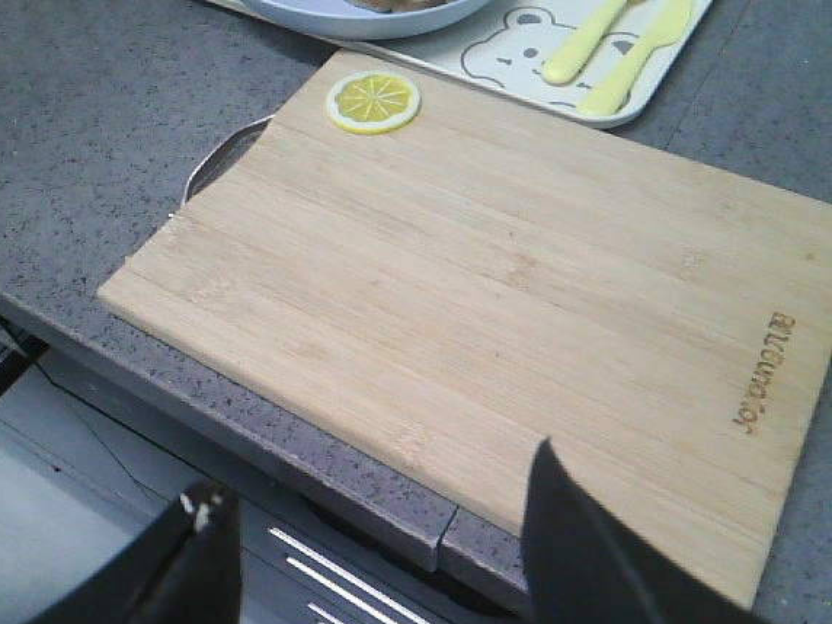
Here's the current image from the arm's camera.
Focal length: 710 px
The correct sideways move for the gripper to avoid the tray @ (x=472, y=51) is to the left.
From the tray @ (x=472, y=51), the spot where the plate @ (x=361, y=28) is lies, in the camera's frame, 7.5 centimeters to the left, 0.5 centimeters up and 2.7 centimeters back.
